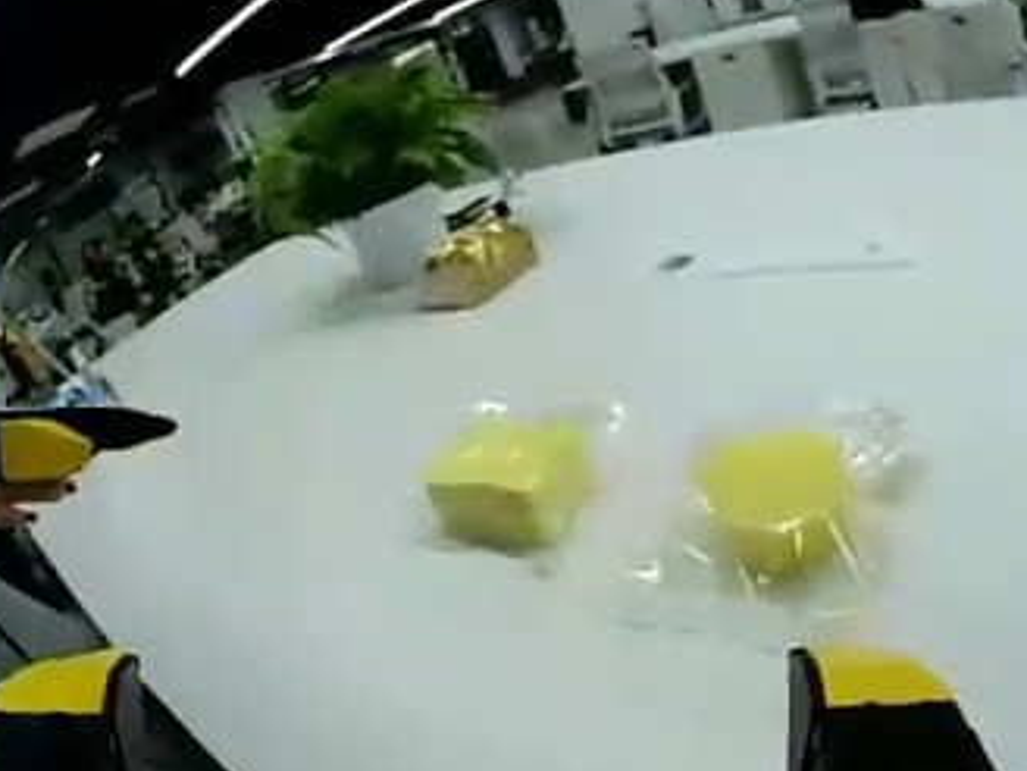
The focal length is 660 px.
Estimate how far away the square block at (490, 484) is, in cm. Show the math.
Actual size: about 10.5 cm
Opposite edges: (427, 484), (596, 484)
Apparent size = 596 - 427 = 169 px
Distance = focal length * actual size / apparent size = 660 * 10.5 / 169 = 41.0 cm
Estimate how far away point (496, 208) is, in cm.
111.4
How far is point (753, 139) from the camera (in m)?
1.00
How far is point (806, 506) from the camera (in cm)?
27.0
